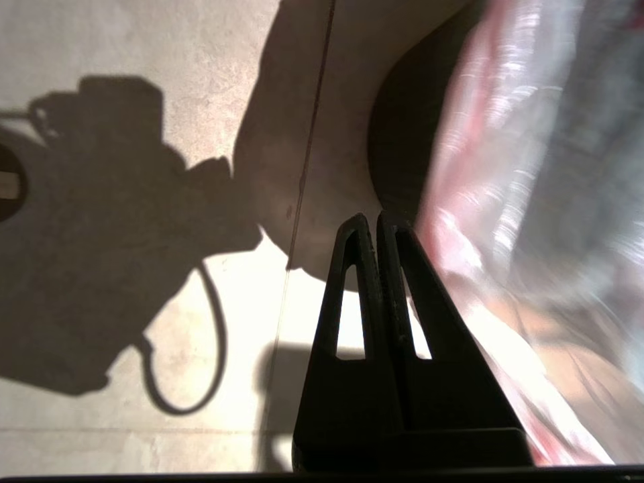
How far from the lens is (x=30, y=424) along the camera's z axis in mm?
350

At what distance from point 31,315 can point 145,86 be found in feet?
0.65

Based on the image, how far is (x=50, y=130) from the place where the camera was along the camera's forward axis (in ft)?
1.08

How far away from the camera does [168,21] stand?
1.100 ft

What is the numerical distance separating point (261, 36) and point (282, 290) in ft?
0.70

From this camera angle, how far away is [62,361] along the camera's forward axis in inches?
13.68

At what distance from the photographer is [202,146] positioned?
1.168 feet

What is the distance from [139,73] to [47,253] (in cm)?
15.5

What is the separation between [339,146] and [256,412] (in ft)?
0.84

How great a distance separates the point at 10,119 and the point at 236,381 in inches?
10.68

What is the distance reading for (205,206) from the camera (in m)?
0.36

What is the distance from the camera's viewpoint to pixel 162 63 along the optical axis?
1.113ft

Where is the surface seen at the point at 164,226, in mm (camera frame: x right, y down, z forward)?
(-128, -12, 358)

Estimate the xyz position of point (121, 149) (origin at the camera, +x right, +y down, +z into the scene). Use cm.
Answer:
(-15.5, -7.1, 34.2)

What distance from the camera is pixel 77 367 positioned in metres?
0.35

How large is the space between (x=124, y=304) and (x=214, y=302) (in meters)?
0.07

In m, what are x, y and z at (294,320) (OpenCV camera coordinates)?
(-0.025, 0.073, 0.402)

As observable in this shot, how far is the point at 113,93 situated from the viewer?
1.097 feet
